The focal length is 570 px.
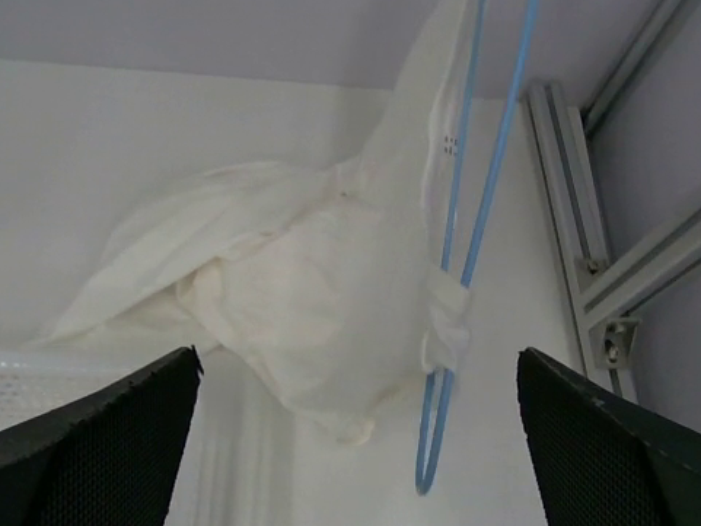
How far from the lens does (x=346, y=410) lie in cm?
49.5

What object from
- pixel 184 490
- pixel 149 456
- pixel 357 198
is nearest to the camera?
pixel 149 456

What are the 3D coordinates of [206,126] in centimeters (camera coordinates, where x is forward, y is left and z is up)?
(68.3, 17.0, 16.1)

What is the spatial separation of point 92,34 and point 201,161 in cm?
19.3

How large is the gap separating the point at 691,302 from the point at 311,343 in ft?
1.179

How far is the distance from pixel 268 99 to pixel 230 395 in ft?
1.201

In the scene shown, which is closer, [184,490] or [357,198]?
[184,490]

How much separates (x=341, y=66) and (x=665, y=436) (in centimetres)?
67.0

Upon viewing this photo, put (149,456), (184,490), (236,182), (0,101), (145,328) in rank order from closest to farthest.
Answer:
(149,456)
(184,490)
(145,328)
(236,182)
(0,101)

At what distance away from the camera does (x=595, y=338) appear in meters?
0.551

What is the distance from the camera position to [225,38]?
0.667m

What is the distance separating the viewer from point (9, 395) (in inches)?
18.43

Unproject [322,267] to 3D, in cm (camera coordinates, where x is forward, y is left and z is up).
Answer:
(52.8, 2.5, -0.4)

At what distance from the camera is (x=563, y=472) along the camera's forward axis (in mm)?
114

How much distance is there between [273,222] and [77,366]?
0.207 metres

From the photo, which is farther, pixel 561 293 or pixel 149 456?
pixel 561 293

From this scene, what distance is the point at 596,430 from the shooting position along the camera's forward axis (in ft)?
0.320

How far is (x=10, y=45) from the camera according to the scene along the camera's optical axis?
68.5cm

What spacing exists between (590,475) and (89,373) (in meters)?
0.423

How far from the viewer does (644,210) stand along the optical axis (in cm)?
63.5

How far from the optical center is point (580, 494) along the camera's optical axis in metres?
0.105

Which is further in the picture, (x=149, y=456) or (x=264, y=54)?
(x=264, y=54)

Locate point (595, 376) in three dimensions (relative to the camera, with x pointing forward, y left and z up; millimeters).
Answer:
(547, -240, -111)
